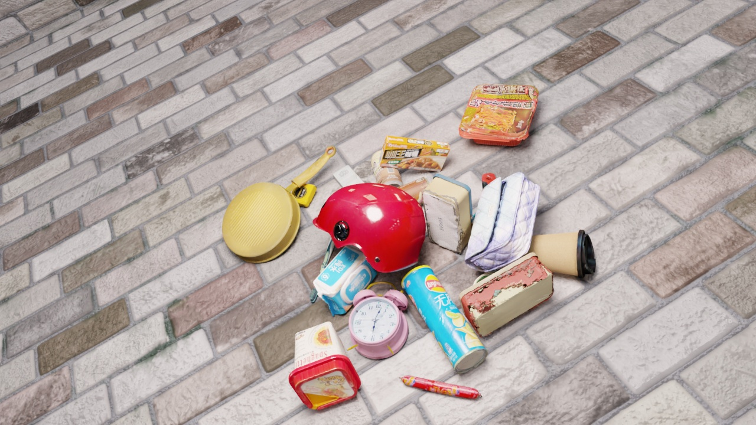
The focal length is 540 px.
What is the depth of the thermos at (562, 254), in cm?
105.1
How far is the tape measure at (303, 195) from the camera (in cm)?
134.6
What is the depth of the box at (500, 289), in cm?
99.4
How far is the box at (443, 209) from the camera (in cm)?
110.7
